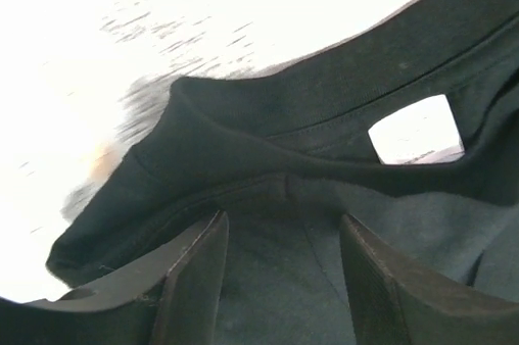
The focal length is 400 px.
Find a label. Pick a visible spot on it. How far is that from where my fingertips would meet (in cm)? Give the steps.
Where the fingertips would meet: pixel (279, 221), depth: about 14.9 cm
Label: pixel (416, 129), depth: about 14.9 cm
Forward = object depth - fingertip depth = 14.9 - 14.9 = 0.0 cm
Right of the fingertips: about 5.1 cm
Down from the fingertips: about -3.4 cm
Total distance = sqrt(forward^2 + right^2 + down^2) = sqrt(0.0^2 + 5.1^2 + (-3.4)^2) = 6.1 cm
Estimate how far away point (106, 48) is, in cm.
12.0
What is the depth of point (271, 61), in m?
0.13
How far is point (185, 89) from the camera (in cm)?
12.8
